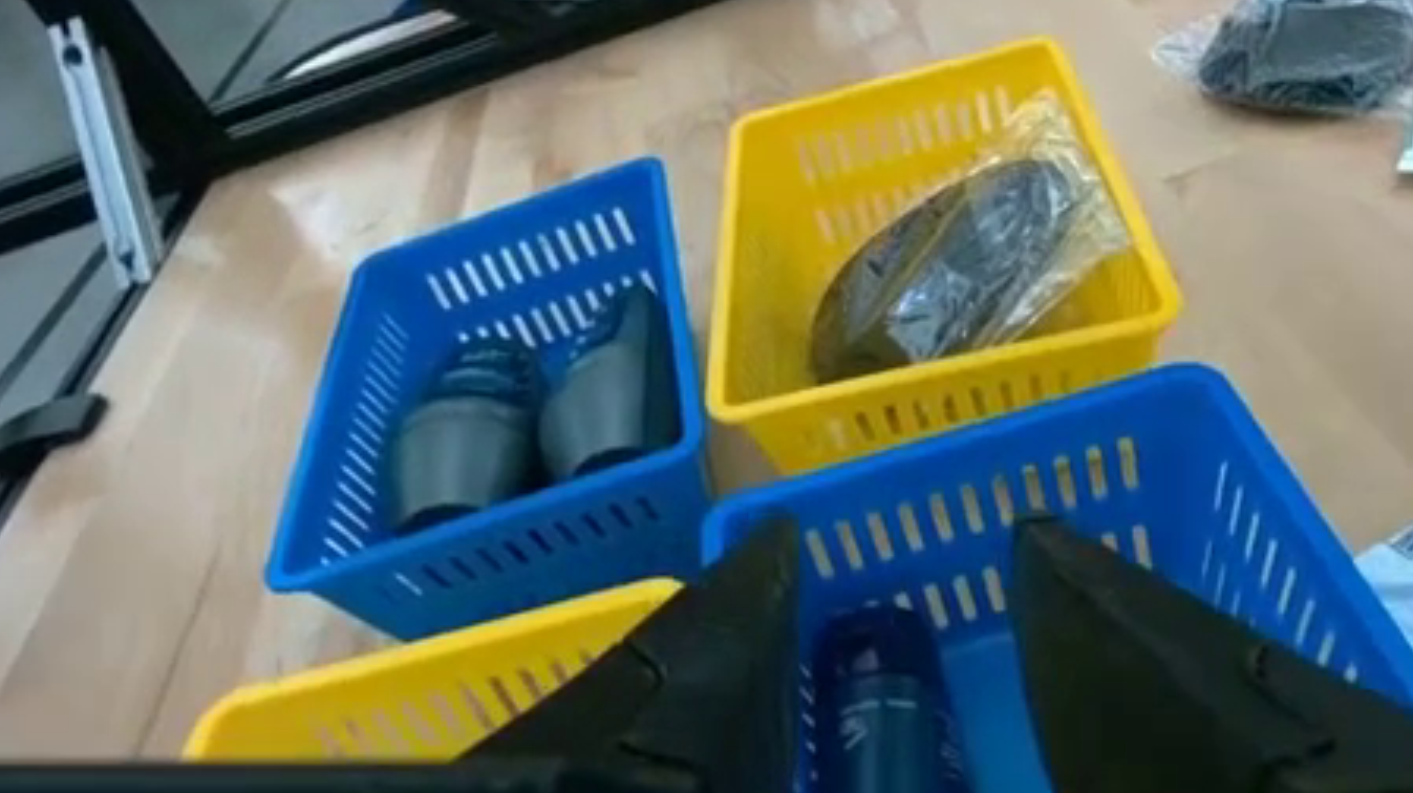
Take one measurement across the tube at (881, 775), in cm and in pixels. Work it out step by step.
Actual size ≈ 3.0 cm
Edges: (820, 778), (967, 771)
Size in the image = sqrt((967 - 820)^2 + (778 - 771)^2) = 147 px
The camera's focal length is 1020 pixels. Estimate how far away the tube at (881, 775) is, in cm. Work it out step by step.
Depth = focal length * actual size / size in the image = 1020 * 3.0 / 147 = 20.8 cm
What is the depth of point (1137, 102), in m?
0.399
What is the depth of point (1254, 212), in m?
0.331
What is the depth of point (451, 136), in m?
0.567
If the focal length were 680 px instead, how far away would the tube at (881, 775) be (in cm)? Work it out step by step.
Depth = focal length * actual size / size in the image = 680 * 3.0 / 147 = 13.9 cm
